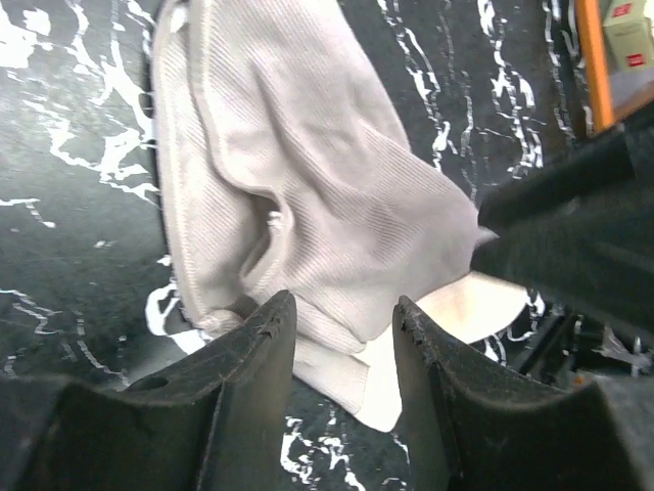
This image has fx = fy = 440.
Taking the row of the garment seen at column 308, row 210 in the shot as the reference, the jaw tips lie below it.
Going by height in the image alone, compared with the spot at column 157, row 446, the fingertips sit higher.
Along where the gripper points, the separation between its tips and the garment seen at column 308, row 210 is 0.07 metres.
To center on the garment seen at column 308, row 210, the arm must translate left.
